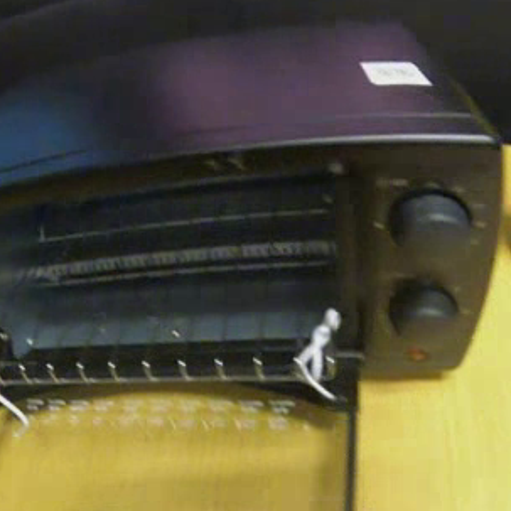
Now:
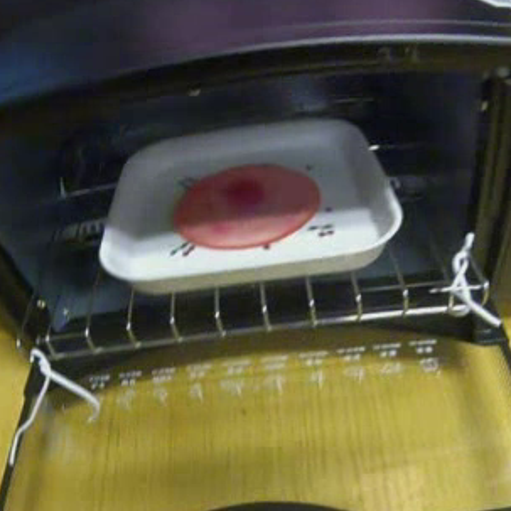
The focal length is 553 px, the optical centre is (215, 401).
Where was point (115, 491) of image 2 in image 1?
[39, 491]
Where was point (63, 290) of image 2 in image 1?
[26, 324]
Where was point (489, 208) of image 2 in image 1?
[350, 288]
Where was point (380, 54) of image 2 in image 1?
[214, 167]
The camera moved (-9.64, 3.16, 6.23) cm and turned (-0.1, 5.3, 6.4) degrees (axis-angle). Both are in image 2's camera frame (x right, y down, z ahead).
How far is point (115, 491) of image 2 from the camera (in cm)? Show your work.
Match in image 1: (39, 491)
Lens distortion: too large to triangulate
Estimated depth: about 29.9 cm
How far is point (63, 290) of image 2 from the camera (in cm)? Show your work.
Match in image 1: (26, 324)
Lens distortion: too large to triangulate
Estimated depth: about 33.2 cm
